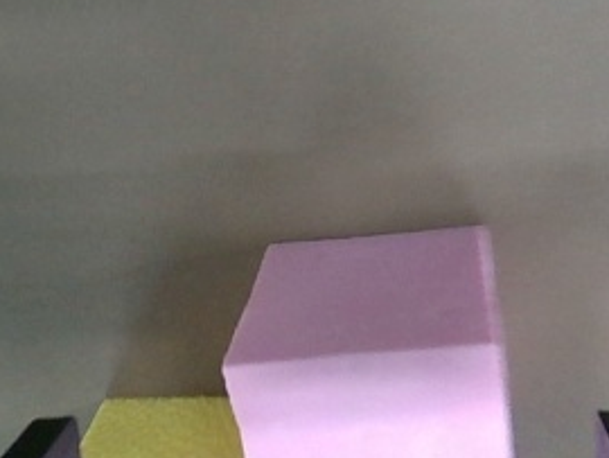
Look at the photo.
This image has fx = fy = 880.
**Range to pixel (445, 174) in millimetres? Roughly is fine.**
233

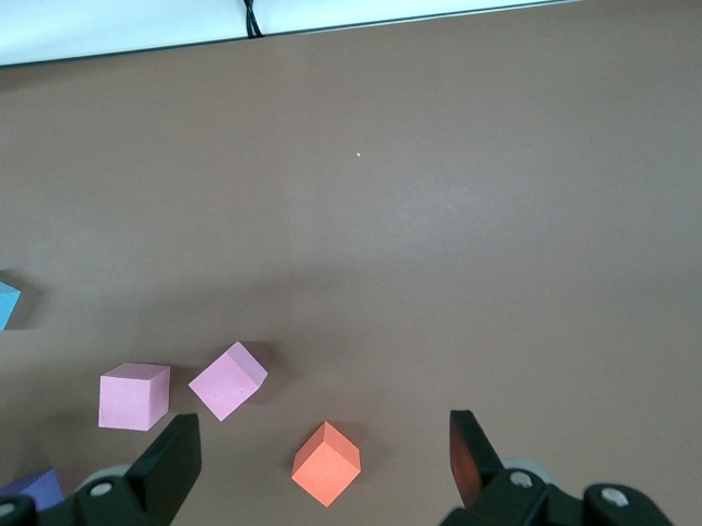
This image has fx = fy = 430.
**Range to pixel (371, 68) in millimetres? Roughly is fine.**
542

